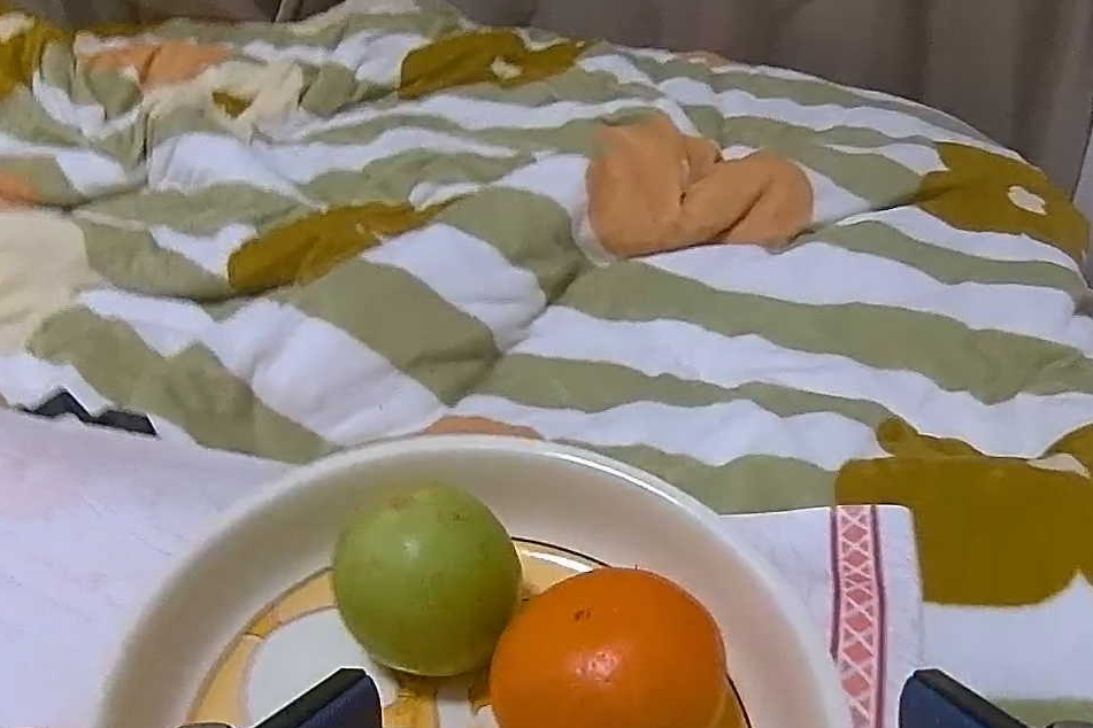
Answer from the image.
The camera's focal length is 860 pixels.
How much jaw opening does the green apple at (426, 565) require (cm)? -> Approximately 5.1 centimeters
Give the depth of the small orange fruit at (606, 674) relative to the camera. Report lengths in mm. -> Approximately 196 millimeters
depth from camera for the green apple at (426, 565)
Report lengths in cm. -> Approximately 21.7 centimeters
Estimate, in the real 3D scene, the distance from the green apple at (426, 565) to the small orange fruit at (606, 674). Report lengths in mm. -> Approximately 56 millimeters
